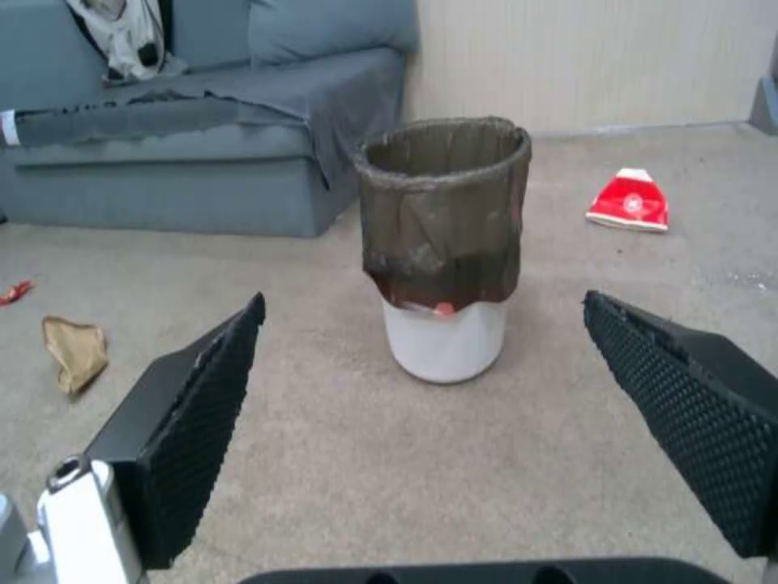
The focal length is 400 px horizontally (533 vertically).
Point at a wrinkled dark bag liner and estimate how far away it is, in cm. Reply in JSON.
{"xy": [442, 181], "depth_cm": 41.6}
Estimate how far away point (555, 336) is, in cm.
61.7
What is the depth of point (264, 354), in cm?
69.1
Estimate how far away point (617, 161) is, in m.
1.145
